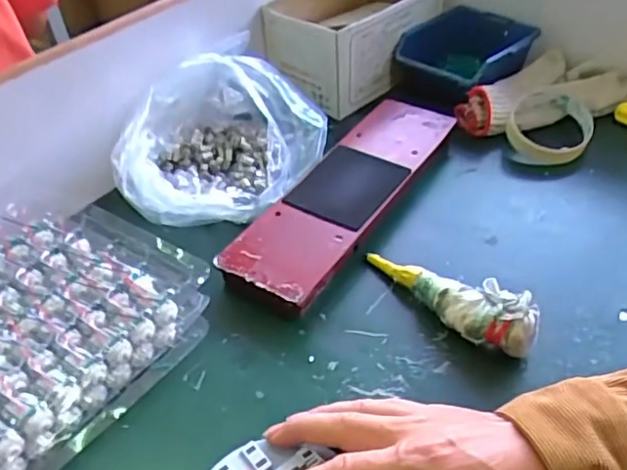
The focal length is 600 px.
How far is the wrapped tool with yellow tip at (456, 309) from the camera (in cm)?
45.5
